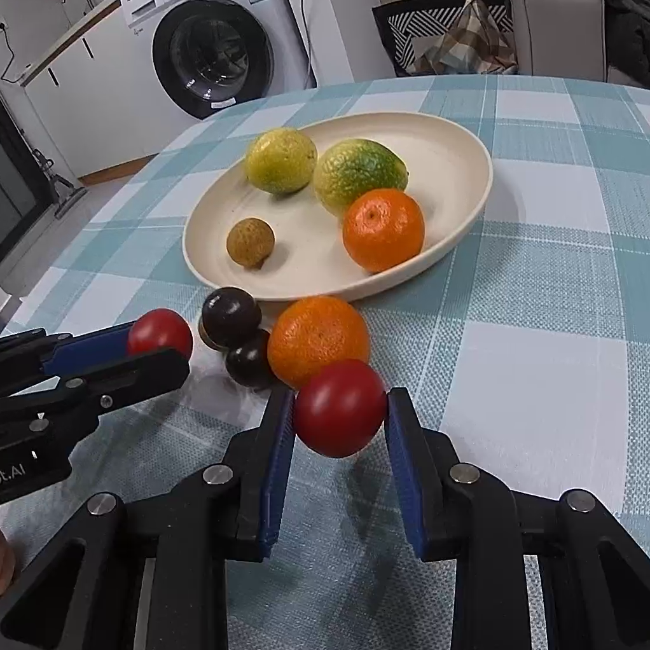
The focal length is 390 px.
(1) Would a person facing the camera need to reach to their left to get the plate located at x=445, y=158?
Solution: yes
(2) If the photo were mistakenly rotated 180 degrees and then flipped left-to-right, which side of centre would the plate located at x=445, y=158 be on, right or left?
Solution: right
